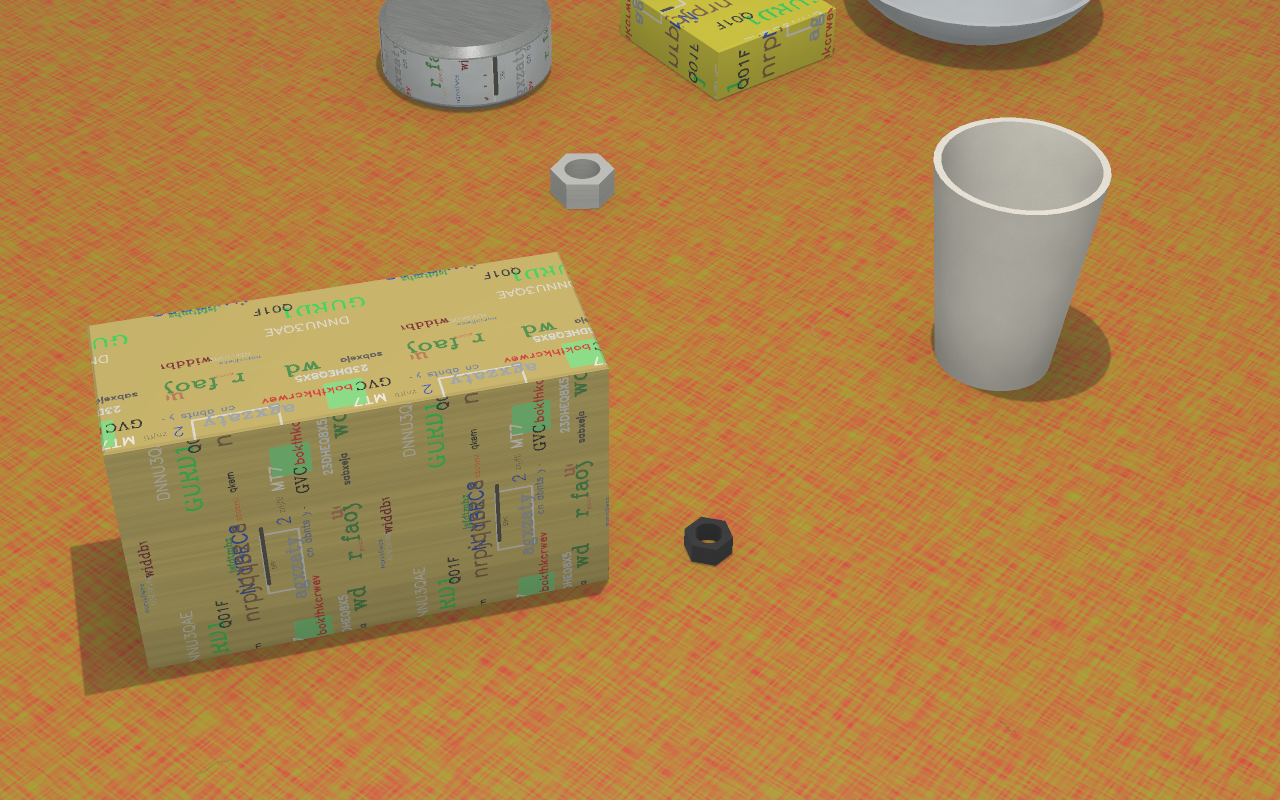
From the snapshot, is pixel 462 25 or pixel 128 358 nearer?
pixel 128 358

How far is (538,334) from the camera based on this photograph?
0.69 m

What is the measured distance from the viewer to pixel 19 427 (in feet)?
2.63

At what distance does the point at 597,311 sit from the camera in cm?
86.4

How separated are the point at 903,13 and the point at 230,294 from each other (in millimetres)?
369

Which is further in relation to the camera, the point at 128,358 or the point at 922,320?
the point at 922,320

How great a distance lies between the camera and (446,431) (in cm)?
67.2

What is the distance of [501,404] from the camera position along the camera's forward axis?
671mm

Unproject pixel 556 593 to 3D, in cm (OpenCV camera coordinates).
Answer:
(-3.0, 7.1, 73.4)

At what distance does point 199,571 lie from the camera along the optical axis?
68.1 cm

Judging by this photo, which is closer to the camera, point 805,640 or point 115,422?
point 115,422

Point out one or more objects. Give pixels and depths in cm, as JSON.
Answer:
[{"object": "box", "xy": [354, 454], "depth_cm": 66.7}]

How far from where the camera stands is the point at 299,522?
67.9 centimetres

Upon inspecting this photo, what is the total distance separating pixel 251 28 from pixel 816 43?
11.52 inches

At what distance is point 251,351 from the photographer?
0.68 metres

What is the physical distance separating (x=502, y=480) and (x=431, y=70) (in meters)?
0.34

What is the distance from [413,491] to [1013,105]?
0.44 m

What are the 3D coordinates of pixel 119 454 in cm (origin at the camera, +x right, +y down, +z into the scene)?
(-16.5, 1.7, 64.0)
